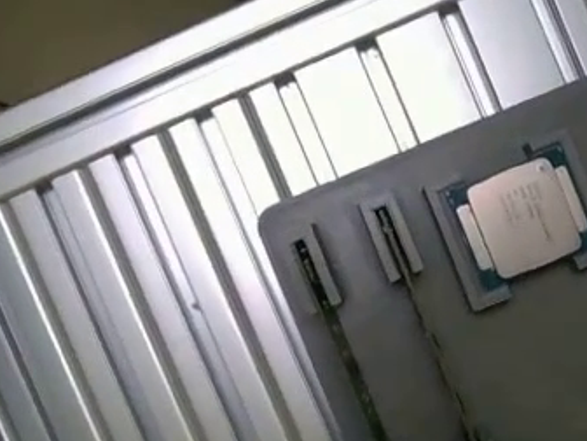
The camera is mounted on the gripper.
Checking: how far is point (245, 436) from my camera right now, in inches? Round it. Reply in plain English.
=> Point (245, 436) appears at a camera distance of 12 in.
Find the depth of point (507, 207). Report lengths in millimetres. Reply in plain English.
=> The z-distance from the camera to point (507, 207) is 281 mm.
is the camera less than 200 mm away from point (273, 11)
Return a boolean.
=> False
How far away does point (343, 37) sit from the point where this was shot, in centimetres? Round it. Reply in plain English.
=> In this image, the depth of point (343, 37) is roughly 31 cm.
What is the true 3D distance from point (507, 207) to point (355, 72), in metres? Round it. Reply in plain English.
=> From point (507, 207) to point (355, 72) it is 0.09 m.
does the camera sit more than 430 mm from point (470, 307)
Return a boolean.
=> False
